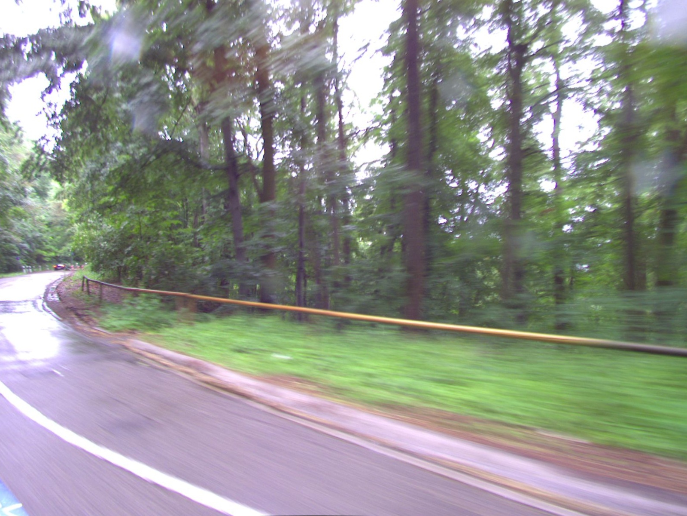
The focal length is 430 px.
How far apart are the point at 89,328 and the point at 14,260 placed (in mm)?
63466

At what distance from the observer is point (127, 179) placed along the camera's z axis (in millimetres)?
20048

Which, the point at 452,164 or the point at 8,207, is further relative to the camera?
the point at 8,207

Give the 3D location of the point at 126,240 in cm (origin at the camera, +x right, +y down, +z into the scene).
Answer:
(-1533, -118, 2934)

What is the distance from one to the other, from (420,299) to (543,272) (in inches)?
168

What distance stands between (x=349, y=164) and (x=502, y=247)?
511 cm

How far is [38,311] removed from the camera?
13.2m

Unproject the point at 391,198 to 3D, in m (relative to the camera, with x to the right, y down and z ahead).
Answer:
(2.51, -3.00, 22.53)

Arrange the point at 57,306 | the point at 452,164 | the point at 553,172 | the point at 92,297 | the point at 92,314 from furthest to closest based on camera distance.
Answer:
the point at 553,172 > the point at 452,164 > the point at 92,297 > the point at 57,306 > the point at 92,314

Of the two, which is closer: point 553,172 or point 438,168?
point 438,168

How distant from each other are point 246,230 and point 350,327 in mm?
14045

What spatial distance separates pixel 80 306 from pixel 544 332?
1466 centimetres

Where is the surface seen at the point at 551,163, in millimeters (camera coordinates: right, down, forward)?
(10501, -4640, 22303)

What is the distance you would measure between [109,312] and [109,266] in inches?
669

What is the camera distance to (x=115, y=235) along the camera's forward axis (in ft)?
82.2

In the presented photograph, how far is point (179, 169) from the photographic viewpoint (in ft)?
69.3

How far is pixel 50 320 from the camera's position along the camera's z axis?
1141cm

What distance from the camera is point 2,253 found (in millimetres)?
55199

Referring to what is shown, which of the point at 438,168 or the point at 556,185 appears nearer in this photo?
the point at 438,168

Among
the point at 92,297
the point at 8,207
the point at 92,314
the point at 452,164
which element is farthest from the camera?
the point at 8,207

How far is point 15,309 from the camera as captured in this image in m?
13.6

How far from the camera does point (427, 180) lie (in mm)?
10625

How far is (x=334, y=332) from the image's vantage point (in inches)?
1214
